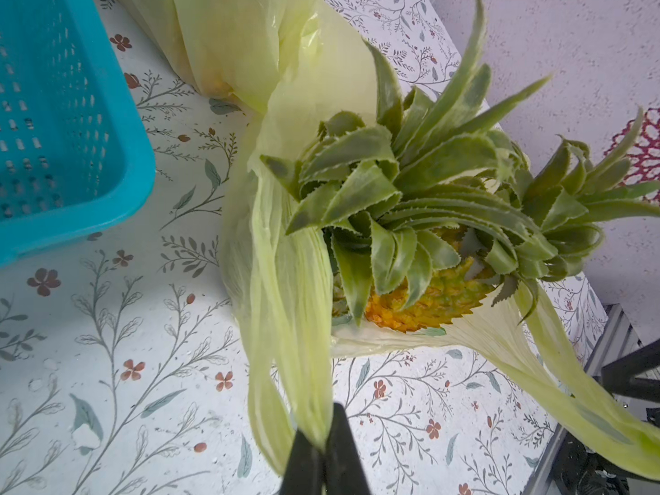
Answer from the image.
The camera is separated from the point at (533,129) by 62.1cm.
The camera is separated from the point at (155,100) by 27.3cm.
Along the camera's viewing axis, the point at (120,206) is 14.1cm out.
From the viewpoint of this photo, the point at (351,405) is 26.9cm away.
The z-distance from the camera to the point at (90,95) is 16.6cm.
From the look of it, the point at (50,407) is 18.4cm from the camera.
The distance between the lens and the point at (647,42) is 47.1cm.
Measured point to point, the point at (647,42) and the point at (533,129) are 18.3cm apart.
